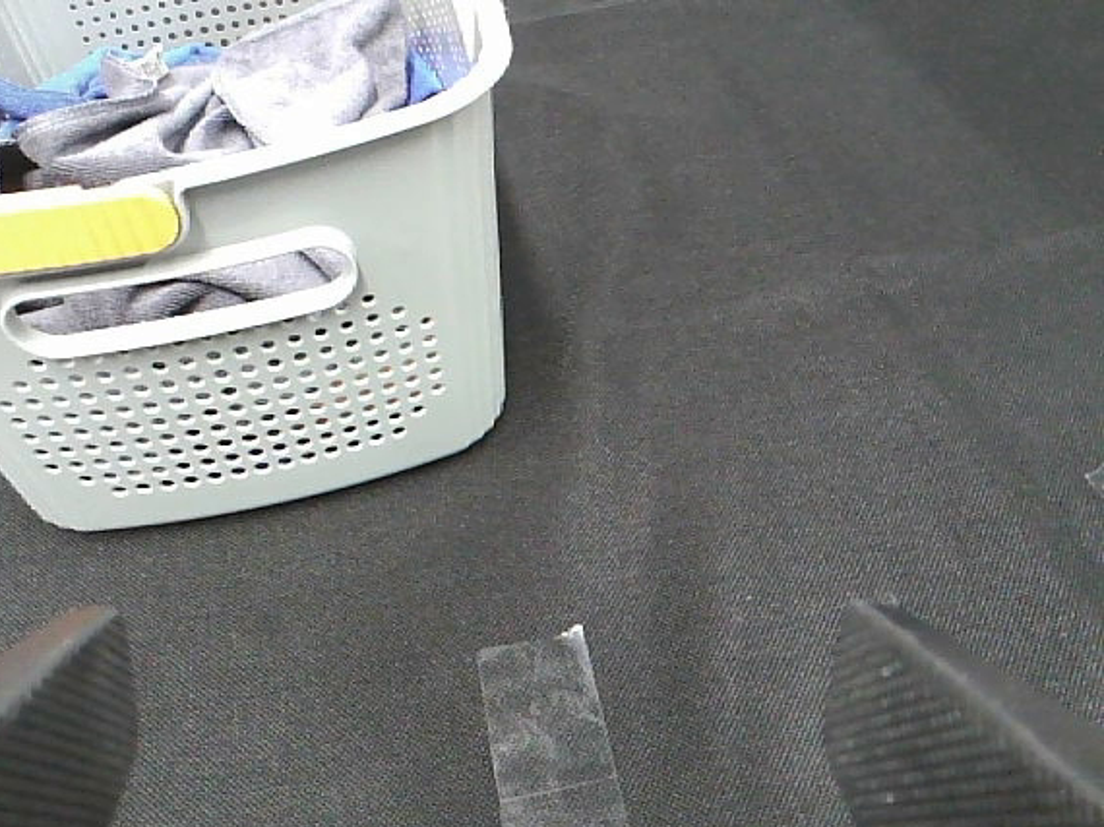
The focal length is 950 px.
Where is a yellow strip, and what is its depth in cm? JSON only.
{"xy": [64, 227], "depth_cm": 29.6}
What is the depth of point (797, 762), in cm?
35.4
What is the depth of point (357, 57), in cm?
51.0
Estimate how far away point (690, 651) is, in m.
0.39
